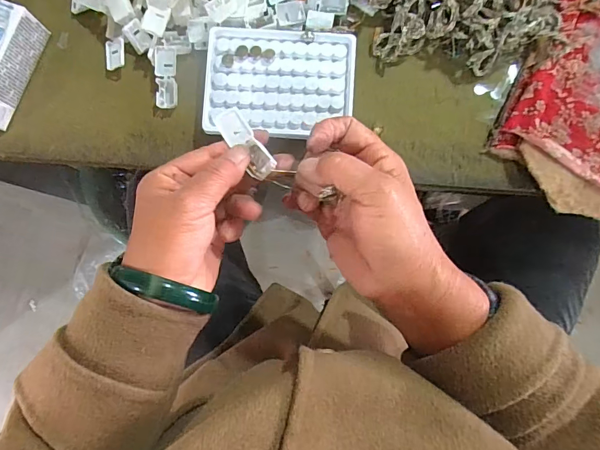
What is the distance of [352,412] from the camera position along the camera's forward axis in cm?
22.3

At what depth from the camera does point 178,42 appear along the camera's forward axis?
0.358 meters

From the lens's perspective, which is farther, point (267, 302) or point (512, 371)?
point (267, 302)

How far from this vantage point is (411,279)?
9.51 inches

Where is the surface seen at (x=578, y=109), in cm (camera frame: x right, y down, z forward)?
(23.3, -9.7, 35.6)

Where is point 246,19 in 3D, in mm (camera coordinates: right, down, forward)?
(-50, -188, 353)

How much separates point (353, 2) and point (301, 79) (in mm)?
97

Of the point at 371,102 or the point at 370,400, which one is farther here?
the point at 371,102

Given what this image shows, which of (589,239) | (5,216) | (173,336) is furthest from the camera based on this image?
(5,216)

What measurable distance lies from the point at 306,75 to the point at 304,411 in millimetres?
269

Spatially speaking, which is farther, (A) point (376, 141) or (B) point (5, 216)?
(B) point (5, 216)

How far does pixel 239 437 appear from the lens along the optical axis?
0.630 feet

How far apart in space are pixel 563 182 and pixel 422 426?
24.1cm

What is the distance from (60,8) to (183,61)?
0.446 ft

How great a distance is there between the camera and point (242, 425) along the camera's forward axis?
19.6 cm

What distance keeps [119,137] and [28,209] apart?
0.859m

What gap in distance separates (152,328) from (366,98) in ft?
0.890

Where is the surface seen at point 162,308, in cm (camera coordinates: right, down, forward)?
(-8.2, 5.0, 22.4)

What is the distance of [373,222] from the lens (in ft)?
0.771

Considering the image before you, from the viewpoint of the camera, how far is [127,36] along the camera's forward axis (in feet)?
1.143

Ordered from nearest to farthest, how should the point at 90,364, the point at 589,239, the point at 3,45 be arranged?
the point at 90,364, the point at 3,45, the point at 589,239

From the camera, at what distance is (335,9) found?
0.365 m

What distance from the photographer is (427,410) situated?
0.233 metres
